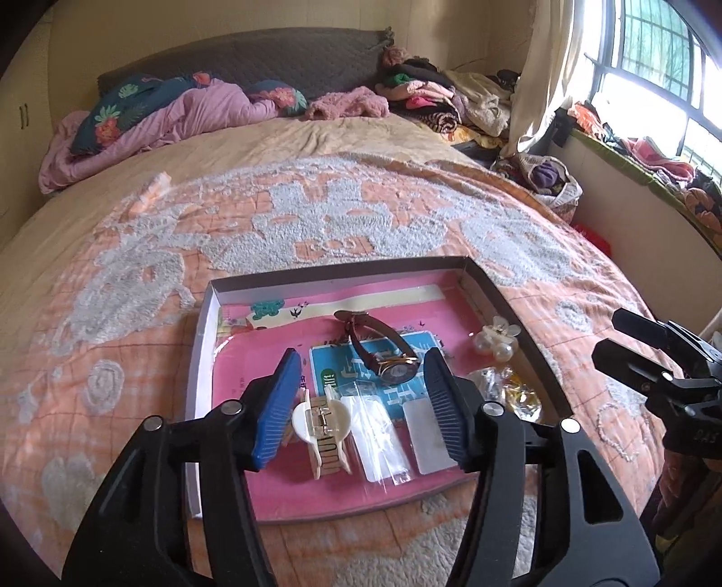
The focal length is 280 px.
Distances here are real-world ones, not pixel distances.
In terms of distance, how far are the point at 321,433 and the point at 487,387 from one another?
0.128 meters

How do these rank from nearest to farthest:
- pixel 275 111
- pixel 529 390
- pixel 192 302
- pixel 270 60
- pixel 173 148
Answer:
1. pixel 529 390
2. pixel 192 302
3. pixel 173 148
4. pixel 275 111
5. pixel 270 60

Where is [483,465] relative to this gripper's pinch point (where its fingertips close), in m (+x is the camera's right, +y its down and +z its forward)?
(0.032, 0.011, -0.074)

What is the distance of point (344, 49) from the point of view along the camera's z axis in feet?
4.398

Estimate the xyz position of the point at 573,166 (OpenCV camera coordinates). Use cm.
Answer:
(137.4, -78.4, 127.6)

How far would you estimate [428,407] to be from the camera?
8.08 inches

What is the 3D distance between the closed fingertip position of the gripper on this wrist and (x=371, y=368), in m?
0.102

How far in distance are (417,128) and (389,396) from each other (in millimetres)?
1186

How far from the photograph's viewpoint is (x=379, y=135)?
91.8 centimetres

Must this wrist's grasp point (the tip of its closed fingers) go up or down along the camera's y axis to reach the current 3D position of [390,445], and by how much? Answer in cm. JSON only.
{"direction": "down", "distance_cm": 7.9}

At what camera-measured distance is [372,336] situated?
26.4cm

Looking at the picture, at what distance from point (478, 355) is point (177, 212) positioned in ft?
1.765

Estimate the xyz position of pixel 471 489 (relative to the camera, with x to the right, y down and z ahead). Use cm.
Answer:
(8.8, 16.0, 16.4)

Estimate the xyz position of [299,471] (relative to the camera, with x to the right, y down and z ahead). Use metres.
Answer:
(-0.045, 0.135, 0.170)

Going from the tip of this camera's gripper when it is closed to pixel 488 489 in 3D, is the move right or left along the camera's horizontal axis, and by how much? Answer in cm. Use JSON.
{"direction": "right", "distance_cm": 2.8}

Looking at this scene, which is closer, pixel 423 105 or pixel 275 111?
pixel 275 111

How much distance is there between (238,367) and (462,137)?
164.5cm

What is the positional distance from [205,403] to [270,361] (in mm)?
72

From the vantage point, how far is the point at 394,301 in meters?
0.306

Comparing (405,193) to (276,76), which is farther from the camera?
(276,76)

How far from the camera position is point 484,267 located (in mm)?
366

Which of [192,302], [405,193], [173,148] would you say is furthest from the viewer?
[173,148]

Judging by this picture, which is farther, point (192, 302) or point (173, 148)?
point (173, 148)

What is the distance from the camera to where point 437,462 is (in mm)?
172

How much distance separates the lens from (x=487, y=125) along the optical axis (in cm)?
131.2

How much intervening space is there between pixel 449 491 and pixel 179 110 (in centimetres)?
150.1

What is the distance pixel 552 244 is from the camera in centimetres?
42.9
